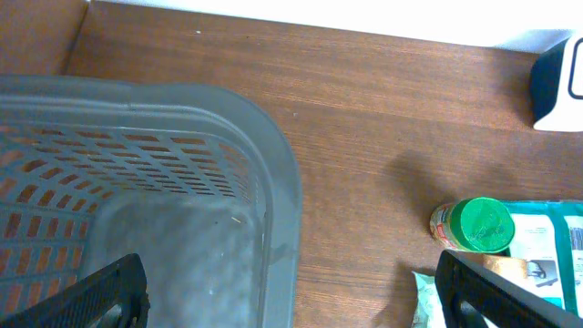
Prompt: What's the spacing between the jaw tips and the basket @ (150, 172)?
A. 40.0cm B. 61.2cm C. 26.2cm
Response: C. 26.2cm

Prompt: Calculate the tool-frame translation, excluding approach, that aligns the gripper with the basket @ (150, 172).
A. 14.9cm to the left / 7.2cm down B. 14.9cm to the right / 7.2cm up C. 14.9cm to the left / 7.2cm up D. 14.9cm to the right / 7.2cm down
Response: A. 14.9cm to the left / 7.2cm down

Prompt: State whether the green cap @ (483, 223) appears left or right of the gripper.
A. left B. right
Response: B. right

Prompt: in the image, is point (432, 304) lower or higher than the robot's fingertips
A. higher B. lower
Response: B. lower

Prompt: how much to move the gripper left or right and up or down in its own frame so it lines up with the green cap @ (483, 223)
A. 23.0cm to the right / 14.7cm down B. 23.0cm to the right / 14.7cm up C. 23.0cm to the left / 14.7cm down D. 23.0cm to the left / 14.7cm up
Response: A. 23.0cm to the right / 14.7cm down

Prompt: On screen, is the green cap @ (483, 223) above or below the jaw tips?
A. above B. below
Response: A. above

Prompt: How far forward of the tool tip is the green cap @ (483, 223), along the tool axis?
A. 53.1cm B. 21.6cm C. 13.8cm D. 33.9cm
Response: B. 21.6cm

